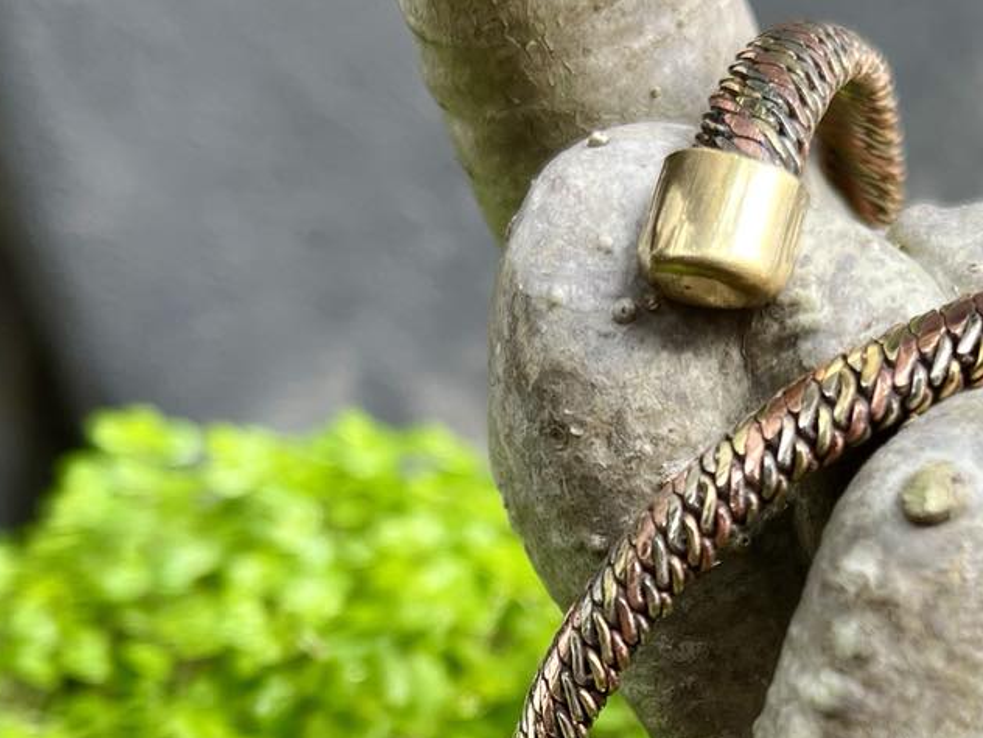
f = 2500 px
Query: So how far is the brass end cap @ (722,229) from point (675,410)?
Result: 1.3cm
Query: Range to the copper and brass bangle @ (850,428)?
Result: 15.3cm
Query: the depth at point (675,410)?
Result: 16.4cm
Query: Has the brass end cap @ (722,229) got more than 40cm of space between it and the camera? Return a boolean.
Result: False
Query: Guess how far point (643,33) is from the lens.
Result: 17.7cm
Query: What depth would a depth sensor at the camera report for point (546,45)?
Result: 17.6cm
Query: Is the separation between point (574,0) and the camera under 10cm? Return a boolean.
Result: False
